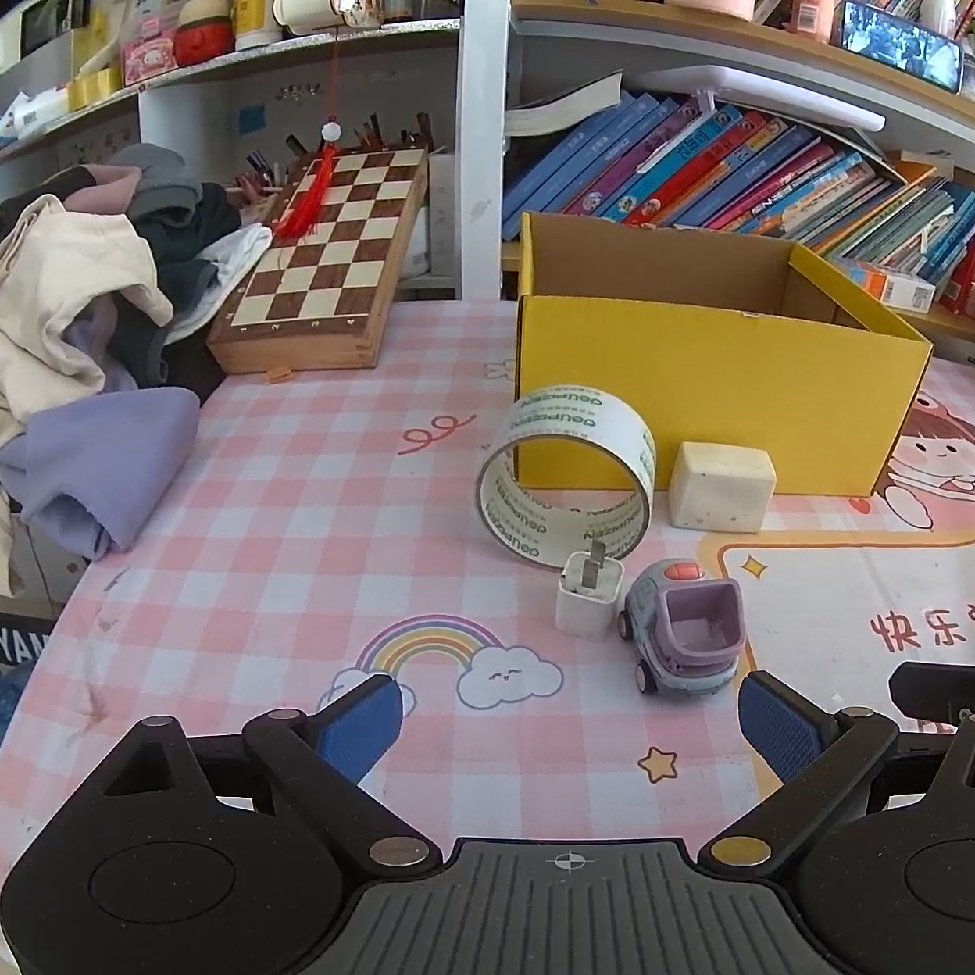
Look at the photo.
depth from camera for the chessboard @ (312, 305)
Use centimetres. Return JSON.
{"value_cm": 40.9}
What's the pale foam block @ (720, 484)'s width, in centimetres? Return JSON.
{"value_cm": 5.7}
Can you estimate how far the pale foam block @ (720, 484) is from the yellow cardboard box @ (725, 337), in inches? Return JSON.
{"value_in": 3.1}
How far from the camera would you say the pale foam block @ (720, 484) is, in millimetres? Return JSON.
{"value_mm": 305}
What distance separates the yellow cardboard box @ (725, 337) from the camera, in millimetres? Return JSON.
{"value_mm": 277}
